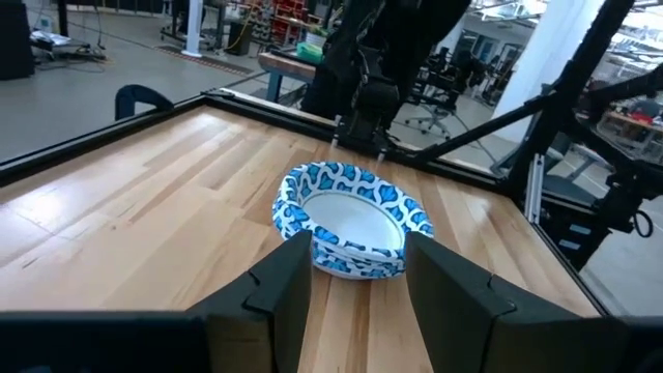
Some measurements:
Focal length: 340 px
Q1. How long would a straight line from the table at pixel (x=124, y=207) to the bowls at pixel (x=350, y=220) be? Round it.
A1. It's about 10 inches.

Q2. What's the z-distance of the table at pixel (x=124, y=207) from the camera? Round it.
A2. Depth: 15 inches.

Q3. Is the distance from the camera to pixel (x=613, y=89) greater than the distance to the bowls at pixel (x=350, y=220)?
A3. Yes

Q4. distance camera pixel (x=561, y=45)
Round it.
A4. I'd estimate 149 inches.

